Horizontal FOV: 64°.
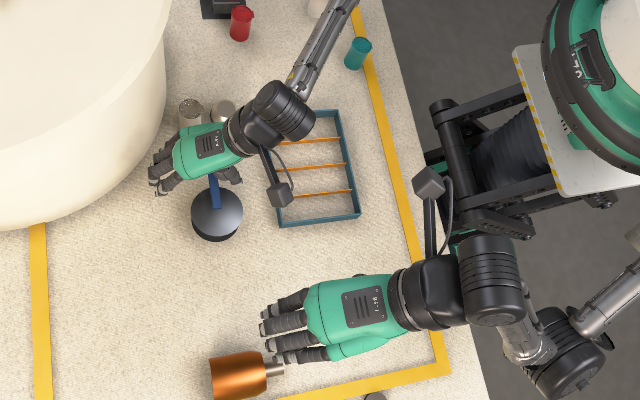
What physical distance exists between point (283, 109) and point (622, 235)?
1841 mm

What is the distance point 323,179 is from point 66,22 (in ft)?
1.513

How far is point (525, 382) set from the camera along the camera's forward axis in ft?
5.518

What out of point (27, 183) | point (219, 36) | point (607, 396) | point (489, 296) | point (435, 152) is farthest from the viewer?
point (607, 396)

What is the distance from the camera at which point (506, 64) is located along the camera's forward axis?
210.8cm

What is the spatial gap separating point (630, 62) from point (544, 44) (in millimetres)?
140

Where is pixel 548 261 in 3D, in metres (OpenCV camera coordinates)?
(0.832, 0.224, 1.852)

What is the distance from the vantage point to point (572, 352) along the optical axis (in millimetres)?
637

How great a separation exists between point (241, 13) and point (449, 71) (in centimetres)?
131.7

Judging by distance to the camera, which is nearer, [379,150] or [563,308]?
[379,150]

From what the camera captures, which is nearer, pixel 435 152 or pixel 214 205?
pixel 214 205

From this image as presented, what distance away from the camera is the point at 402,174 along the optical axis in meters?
0.933

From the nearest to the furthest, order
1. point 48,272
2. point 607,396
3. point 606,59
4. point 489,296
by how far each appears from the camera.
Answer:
point 489,296
point 606,59
point 48,272
point 607,396

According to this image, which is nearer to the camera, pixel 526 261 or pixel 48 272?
pixel 48 272

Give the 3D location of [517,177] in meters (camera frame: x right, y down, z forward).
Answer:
(0.398, -0.045, 1.026)

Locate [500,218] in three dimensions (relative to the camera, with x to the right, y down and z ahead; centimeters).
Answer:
(37.3, 3.8, 105.1)

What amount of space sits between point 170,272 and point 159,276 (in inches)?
0.67

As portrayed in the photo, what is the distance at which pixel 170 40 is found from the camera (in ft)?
2.976

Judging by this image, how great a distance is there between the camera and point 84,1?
1.938 ft

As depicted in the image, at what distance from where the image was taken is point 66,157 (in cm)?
62.3

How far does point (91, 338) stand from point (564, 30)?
803mm

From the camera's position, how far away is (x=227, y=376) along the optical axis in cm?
70.8

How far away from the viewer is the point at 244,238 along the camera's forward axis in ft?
2.706
